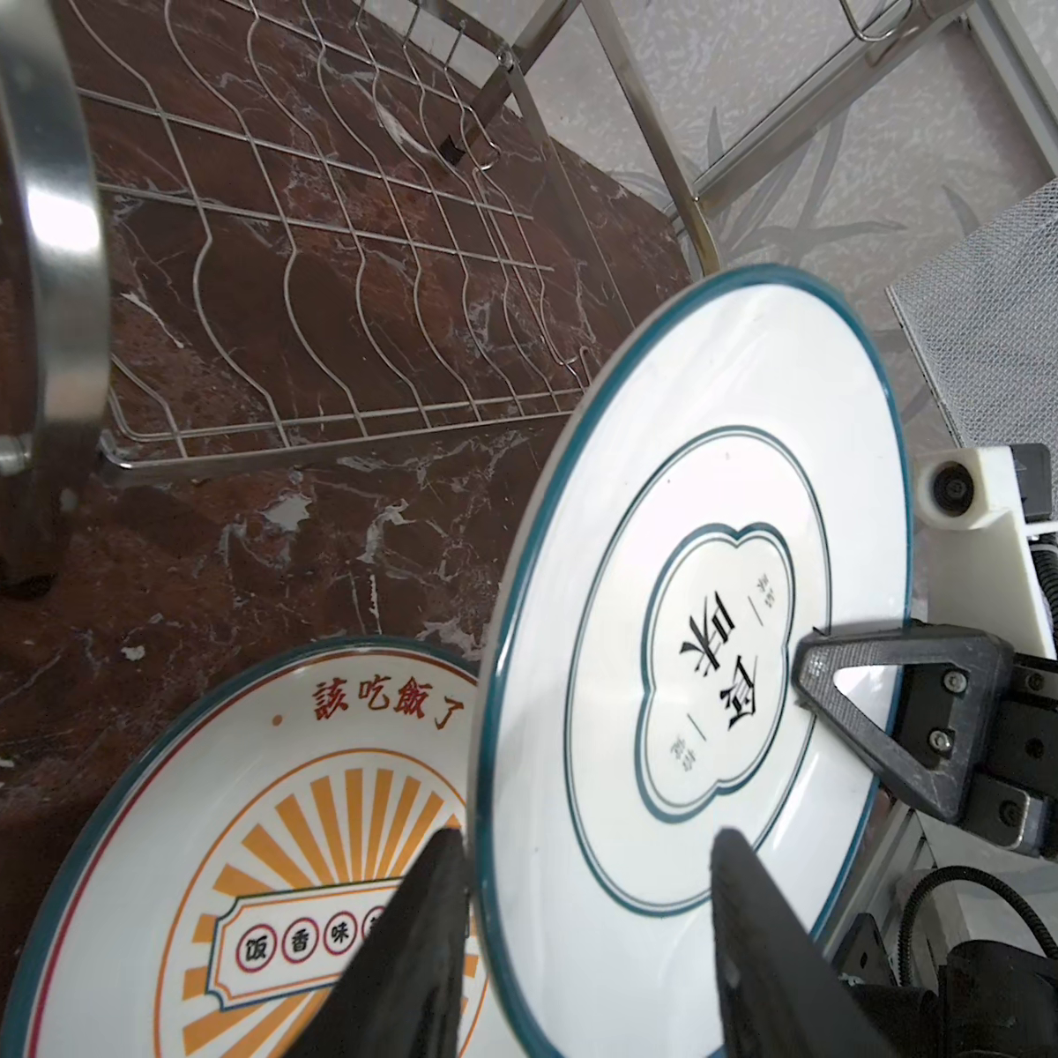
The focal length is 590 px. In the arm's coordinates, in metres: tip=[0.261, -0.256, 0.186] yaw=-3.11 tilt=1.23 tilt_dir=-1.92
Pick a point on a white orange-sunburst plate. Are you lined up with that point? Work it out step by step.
White orange-sunburst plate: pixel (250, 843)
Where the gripper would land, going straight down: (499, 882)
Offset right in the image ≈ 0.006 m (measured parallel to the ground, though from here the point appears left of the landing spot)
Offset up in the image ≈ 0.022 m
Image right, in the arm's axes = (cos(yaw), sin(yaw)) = (cos(-3.11), sin(-3.11)) = (-1.000, -0.032)
Image up, in the arm's axes = (-sin(yaw), cos(yaw)) = (0.032, -1.000)
Move = offset right × image right + offset up × image up = 0.006 × (-1.000, -0.032) + 0.022 × (0.032, -1.000) = (-0.005, -0.022) m
Target = tip + move = (0.261, -0.256) + (-0.005, -0.022) = (0.256, -0.278) m
Distance to move = √((-0.005)² + (-0.022)²) = 0.023 m
Lined up (within 0.02 m)? 0.023 ≥ 0.02, so no
